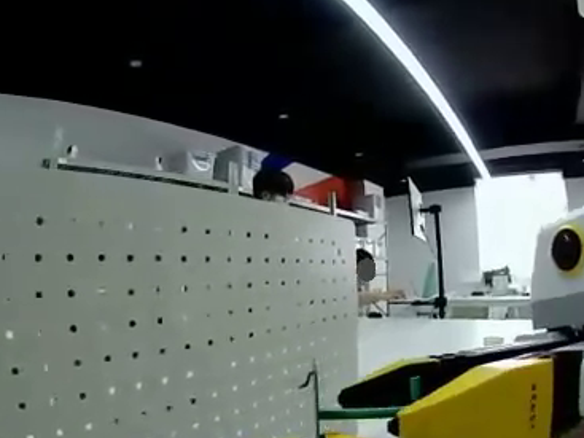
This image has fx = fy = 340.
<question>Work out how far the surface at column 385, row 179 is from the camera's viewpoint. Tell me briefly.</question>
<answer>Looks like 5.37 m.</answer>
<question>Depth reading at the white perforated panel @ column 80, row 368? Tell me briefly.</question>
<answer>Around 0.20 m.</answer>
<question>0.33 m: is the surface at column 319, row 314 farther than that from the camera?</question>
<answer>Yes.</answer>
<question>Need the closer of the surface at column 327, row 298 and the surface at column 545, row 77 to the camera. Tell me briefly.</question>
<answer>The surface at column 327, row 298, it seems.</answer>
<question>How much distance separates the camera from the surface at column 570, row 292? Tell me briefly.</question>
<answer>Roughly 0.13 m from the viewpoint.</answer>
